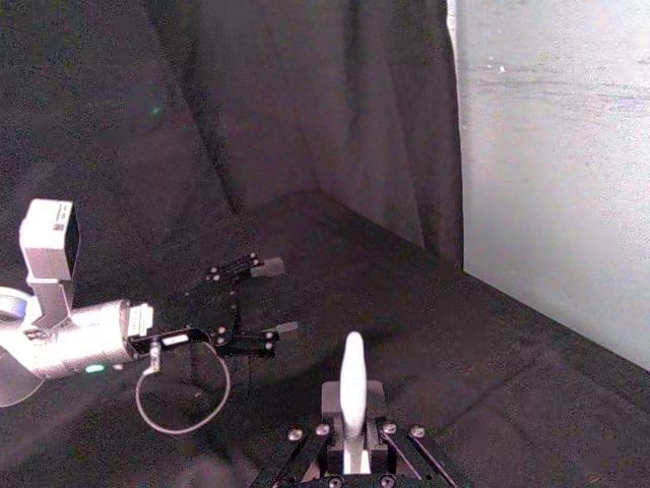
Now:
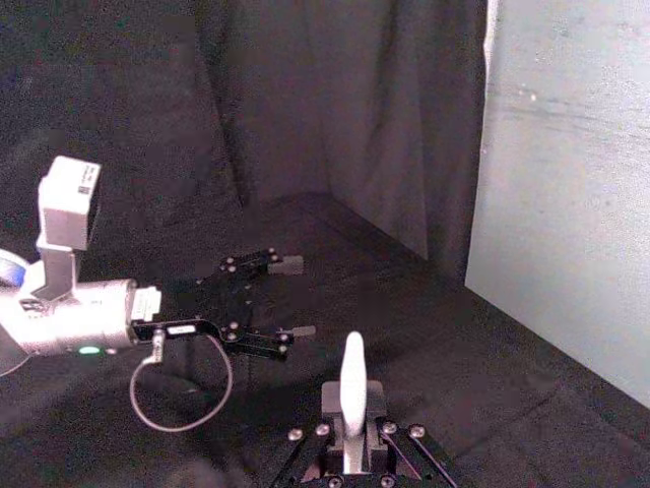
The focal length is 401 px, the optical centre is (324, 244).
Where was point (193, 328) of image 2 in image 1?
[185, 337]
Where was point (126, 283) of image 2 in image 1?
[120, 303]
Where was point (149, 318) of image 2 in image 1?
[144, 333]
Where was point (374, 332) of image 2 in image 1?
[364, 320]
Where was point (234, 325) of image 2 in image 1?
[221, 330]
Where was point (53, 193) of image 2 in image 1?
[32, 234]
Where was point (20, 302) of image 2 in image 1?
[25, 333]
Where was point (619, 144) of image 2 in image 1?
[588, 104]
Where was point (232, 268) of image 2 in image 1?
[216, 277]
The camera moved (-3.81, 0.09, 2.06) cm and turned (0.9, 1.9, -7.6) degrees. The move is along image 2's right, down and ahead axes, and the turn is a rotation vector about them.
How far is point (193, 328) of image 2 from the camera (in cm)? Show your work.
Match in image 1: (185, 337)
Lens distortion: small
With the camera's turn undone = (185, 337) rotated by (-0.9, -1.9, 7.6) degrees = (158, 324)
Shift in x = 158 - 193 = -35 px
Pixels from centre = 158 - 324 = -166 px
Depth = (focal length · move right - pixels from centre · move ahead) / shift = (401 · (-3.81) - (-166) · 2.06) / (-35) = (-1527.81 - (-341.96)) / (-35) = -1185.85 / (-35) = 33.9 cm
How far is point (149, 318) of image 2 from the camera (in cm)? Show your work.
Match in image 1: (144, 333)
Lens distortion: small
With the camera's turn undone = (144, 333) rotated by (-0.9, -1.9, 7.6) degrees = (116, 315)
Shift in x = 116 - 149 = -33 px
Pixels from centre = 116 - 324 = -208 px
Depth = (focal length · move right - pixels from centre · move ahead) / shift = (401 · (-3.81) - (-208) · 2.06) / (-33) = (-1527.81 - (-428.48)) / (-33) = -1099.33 / (-33) = 33.3 cm
